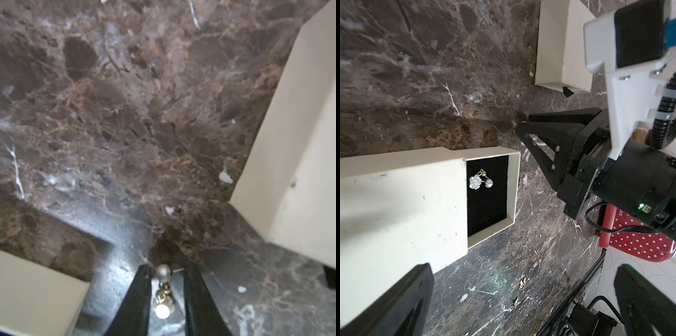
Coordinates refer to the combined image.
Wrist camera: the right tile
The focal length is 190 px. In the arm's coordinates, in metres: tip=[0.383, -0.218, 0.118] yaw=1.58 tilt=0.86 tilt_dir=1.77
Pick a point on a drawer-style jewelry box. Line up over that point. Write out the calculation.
Drawer-style jewelry box: pixel (381, 209)
Spot straight below the gripper: (453, 221)
Offset right in the image ≈ -0.038 m
Offset up in the image ≈ 0.027 m
Image right, in the arm's axes = (cos(yaw), sin(yaw)) = (cos(1.58), sin(1.58)) = (-0.009, 1.000)
Image up, in the arm's axes = (-sin(yaw), cos(yaw)) = (-1.000, -0.009)
Move = offset right · image right + offset up · image up = -0.038 · (-0.009, 1.000) + 0.027 · (-1.000, -0.009) = (-0.027, -0.038) m
Goal = tip + move = (0.383, -0.218) + (-0.027, -0.038) = (0.356, -0.256) m
Distance to move = √((-0.027)² + (-0.038)²) = 0.047 m
Already lined up (within 0.02 m)? 0.047 ≥ 0.02, so no
